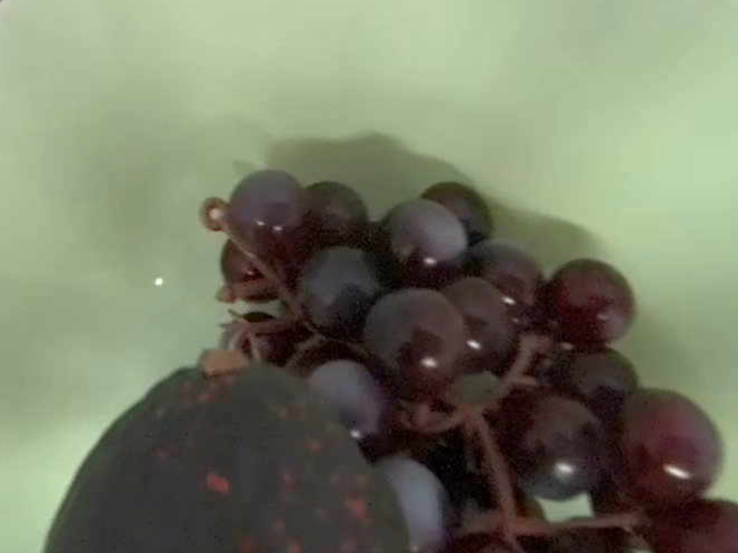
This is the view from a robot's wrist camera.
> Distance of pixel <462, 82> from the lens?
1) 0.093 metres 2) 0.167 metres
2)
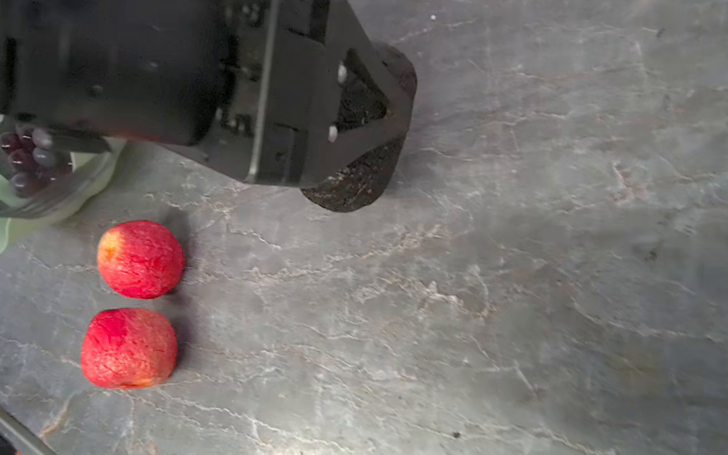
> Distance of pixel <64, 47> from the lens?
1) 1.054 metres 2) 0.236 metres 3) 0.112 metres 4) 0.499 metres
3)
